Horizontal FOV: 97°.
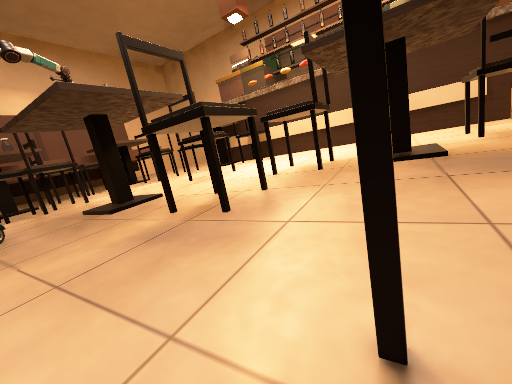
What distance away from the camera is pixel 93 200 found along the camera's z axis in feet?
9.136

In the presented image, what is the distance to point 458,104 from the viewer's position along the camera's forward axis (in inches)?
105.22

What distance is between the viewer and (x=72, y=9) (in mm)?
4585

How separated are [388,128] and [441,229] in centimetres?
47.7

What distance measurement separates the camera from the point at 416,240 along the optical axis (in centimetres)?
50.8

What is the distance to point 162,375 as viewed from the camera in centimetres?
30.9

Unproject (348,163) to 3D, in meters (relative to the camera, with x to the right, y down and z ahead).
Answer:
(0.695, -0.214, 1.708)

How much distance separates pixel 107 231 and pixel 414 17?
1.853 m

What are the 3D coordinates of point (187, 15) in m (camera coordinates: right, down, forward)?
(-1.667, -4.295, 5.532)

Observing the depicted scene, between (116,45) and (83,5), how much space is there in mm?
1735

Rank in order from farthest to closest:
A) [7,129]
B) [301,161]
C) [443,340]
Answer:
1. [301,161]
2. [7,129]
3. [443,340]

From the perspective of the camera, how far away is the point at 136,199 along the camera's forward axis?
73.59 inches

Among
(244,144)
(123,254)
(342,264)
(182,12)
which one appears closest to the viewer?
(342,264)

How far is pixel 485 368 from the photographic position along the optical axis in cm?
24.2

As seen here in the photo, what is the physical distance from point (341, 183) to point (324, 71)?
1158 mm

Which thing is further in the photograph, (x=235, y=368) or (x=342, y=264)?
(x=342, y=264)

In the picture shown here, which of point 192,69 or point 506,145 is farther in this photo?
point 192,69

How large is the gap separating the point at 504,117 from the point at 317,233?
3.321m

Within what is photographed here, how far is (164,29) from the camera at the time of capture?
5919 millimetres

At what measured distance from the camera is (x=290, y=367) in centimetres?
28.5

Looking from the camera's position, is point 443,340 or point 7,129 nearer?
point 443,340

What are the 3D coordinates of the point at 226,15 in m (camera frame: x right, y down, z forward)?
(-0.497, -2.974, 3.831)

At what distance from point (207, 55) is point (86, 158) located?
4.838 metres
